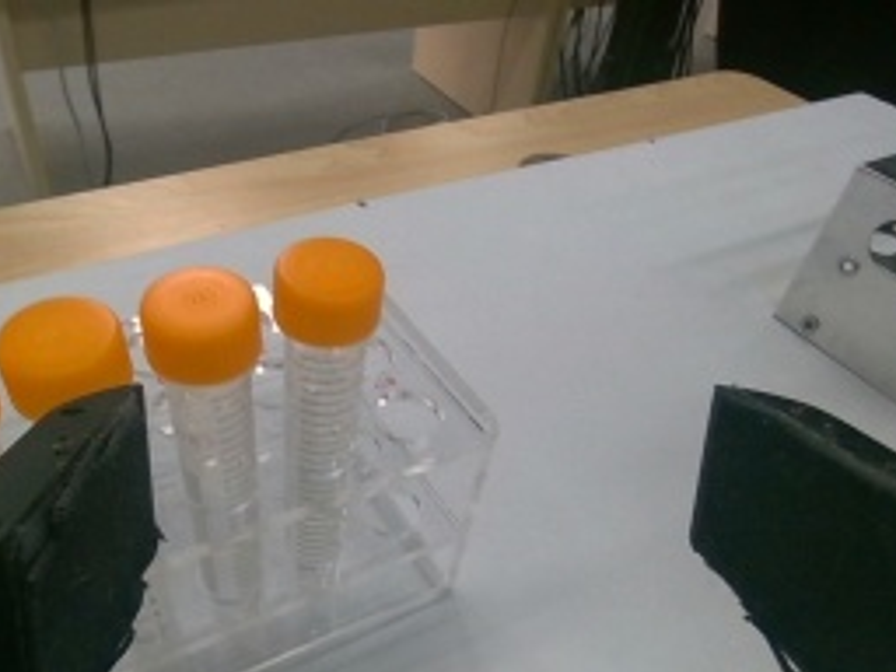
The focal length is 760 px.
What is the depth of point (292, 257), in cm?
14.2
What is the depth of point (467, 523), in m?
0.208
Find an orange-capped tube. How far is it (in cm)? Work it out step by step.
Location: (61, 341)
Edge pixels: (0, 374), (121, 328)
Apparent span = √((121 - 0)² + (374 - 328)²) = 129 px
Real span ≈ 2.0 cm
Distance = focal length × real span / apparent span = 760 × 2.0 / 129 = 11.8 cm
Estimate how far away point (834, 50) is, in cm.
113.9
